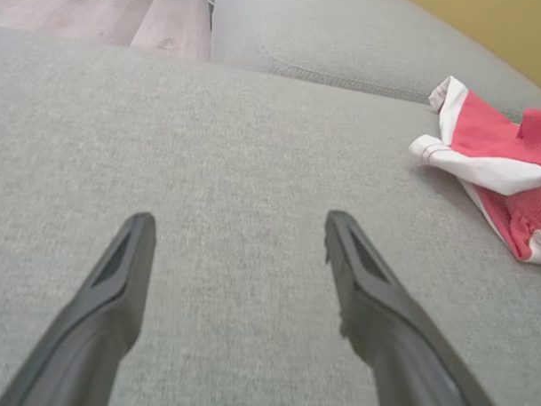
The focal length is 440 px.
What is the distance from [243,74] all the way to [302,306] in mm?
264

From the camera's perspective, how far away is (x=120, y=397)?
14.1 cm

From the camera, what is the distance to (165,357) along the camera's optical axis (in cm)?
15.5

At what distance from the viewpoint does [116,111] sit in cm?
27.1

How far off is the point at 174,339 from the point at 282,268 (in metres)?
0.06

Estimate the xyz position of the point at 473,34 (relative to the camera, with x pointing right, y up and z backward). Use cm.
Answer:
(49.7, 41.6, -108.7)

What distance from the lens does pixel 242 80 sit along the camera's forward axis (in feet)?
1.24

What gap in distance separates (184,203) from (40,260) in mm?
72

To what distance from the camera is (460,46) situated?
0.83m

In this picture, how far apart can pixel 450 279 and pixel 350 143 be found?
0.12 metres

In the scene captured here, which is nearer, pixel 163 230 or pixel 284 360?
pixel 284 360

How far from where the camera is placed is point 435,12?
1275 millimetres

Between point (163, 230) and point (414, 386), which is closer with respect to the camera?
point (414, 386)

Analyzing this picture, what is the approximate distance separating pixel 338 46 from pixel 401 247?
0.49 metres

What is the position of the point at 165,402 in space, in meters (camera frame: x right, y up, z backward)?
(-0.035, -0.067, -0.144)

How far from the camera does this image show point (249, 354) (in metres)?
0.17

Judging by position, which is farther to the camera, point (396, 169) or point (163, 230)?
point (396, 169)

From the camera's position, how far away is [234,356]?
163mm

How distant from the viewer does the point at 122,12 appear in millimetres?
1657

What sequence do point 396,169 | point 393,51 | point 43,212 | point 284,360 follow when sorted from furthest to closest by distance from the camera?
1. point 393,51
2. point 396,169
3. point 43,212
4. point 284,360

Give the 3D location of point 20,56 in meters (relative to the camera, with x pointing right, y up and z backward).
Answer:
(-0.189, 0.111, -0.311)

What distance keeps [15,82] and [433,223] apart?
10.94 inches

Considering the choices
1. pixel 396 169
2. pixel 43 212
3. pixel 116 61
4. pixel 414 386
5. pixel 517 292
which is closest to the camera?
pixel 414 386
